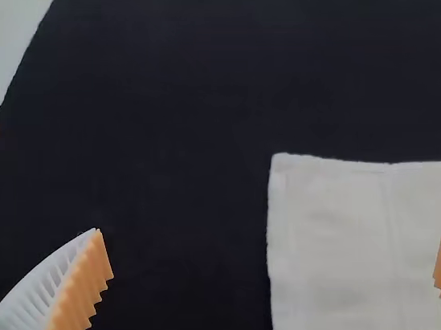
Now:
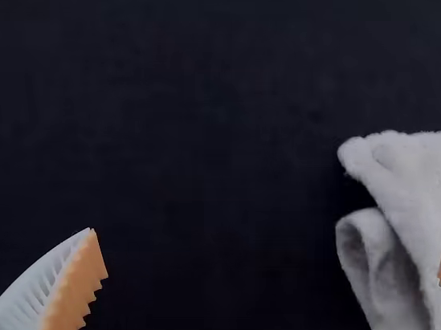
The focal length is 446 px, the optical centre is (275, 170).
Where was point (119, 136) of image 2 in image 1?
[139, 309]
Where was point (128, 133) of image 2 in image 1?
[146, 308]
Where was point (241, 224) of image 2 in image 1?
out of view
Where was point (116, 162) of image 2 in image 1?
[135, 325]
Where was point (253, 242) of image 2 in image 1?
out of view
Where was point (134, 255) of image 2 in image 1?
out of view
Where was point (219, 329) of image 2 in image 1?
out of view
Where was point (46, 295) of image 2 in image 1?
on the gripper
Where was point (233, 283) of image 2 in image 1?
out of view
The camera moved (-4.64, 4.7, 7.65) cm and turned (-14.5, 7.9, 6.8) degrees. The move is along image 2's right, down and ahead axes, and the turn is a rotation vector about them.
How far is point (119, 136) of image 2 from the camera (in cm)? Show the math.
In image 1: (139, 309)
Lens distortion: too large to triangulate
Depth ≈ 17.3 cm
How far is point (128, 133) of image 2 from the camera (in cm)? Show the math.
In image 1: (146, 308)
Lens distortion: too large to triangulate
Depth ≈ 17.5 cm
